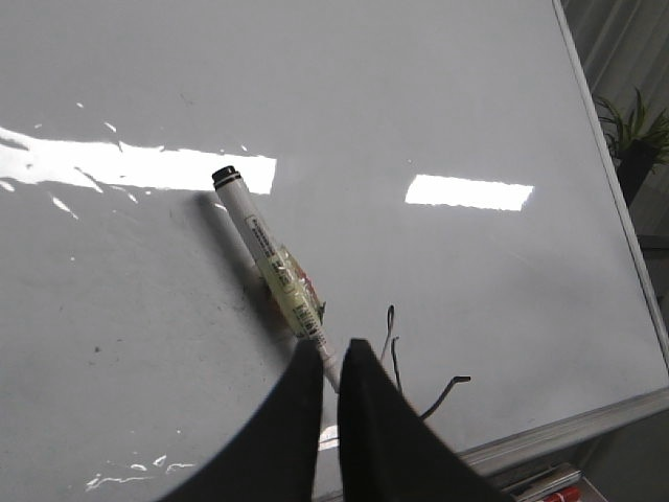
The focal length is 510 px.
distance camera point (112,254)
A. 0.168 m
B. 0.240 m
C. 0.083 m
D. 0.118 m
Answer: B
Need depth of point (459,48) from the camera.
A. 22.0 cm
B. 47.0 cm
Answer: B
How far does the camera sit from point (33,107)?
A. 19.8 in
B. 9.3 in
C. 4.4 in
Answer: B
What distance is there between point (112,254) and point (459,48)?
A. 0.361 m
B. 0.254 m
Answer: A
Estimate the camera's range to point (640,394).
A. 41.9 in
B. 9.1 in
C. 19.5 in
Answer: C
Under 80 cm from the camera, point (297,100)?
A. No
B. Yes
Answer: B
